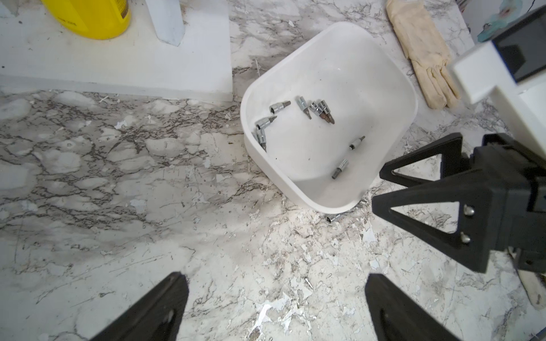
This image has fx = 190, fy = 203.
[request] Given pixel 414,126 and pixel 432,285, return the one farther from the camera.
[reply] pixel 414,126
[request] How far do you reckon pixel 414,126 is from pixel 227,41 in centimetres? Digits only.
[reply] 34.8
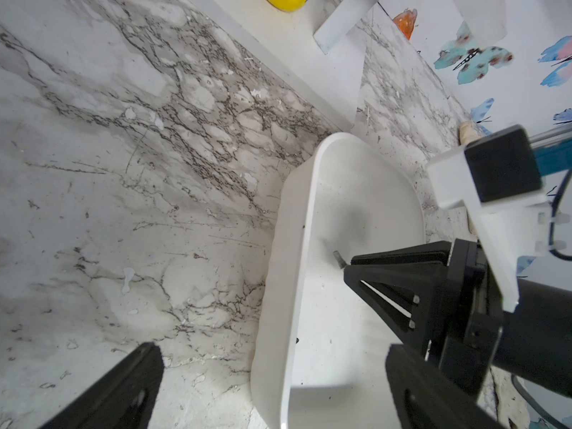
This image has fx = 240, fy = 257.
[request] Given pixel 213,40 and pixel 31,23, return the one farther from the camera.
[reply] pixel 213,40
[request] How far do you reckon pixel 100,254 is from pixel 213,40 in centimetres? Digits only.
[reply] 20.0
